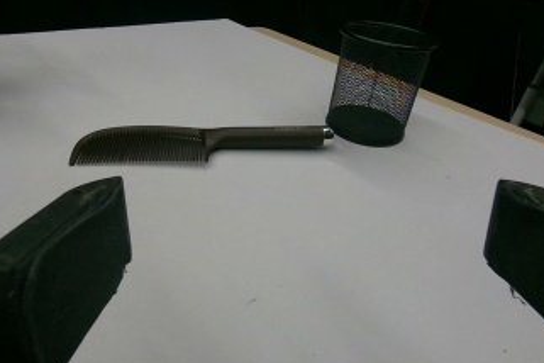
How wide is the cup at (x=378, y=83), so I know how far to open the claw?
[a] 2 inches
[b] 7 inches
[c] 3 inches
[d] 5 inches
c
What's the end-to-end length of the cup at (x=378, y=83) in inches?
5 inches
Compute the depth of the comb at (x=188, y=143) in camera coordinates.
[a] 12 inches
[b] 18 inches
a
